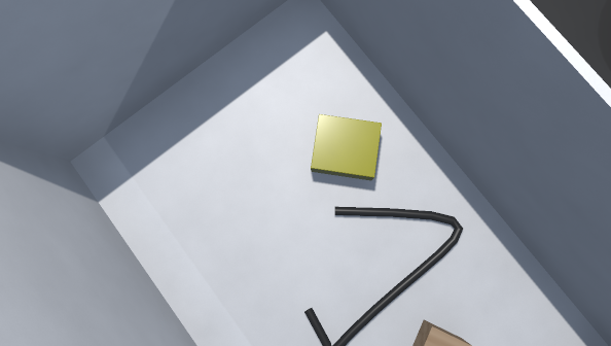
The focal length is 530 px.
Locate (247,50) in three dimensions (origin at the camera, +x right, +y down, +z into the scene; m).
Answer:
(-0.049, -0.103, 0.443)

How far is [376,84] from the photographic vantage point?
437 millimetres

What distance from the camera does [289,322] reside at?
41.7cm

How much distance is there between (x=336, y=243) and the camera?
0.423m

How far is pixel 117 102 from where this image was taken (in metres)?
0.401

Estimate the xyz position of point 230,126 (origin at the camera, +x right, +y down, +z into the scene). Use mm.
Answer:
(-62, -39, 436)

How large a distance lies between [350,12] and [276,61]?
77 mm

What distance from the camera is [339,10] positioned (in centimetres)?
42.0

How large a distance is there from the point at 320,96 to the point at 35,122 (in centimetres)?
21.4

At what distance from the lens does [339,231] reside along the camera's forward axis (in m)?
0.424

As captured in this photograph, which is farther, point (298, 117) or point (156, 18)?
point (298, 117)

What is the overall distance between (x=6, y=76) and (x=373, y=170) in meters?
0.252

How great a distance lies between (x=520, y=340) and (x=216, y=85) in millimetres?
312

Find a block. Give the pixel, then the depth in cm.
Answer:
(346, 147), 40.6 cm

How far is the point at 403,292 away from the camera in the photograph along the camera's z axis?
1.369 feet

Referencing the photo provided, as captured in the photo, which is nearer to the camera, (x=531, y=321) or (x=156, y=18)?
(x=156, y=18)

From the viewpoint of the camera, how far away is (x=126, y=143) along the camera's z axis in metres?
0.436
